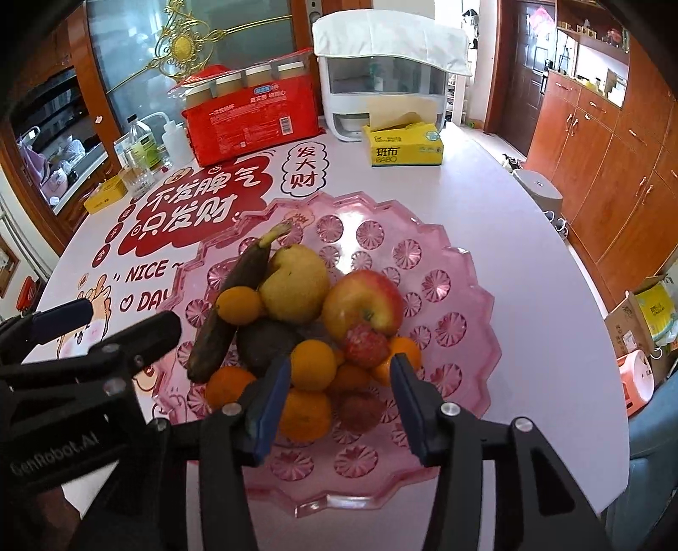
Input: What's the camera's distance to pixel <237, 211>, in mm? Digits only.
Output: 372
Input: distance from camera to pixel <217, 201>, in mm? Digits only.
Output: 397
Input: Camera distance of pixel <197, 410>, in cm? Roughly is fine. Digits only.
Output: 16
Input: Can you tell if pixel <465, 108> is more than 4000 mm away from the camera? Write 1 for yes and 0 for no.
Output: 0
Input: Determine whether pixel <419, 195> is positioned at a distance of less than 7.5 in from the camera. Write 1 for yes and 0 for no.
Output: 0
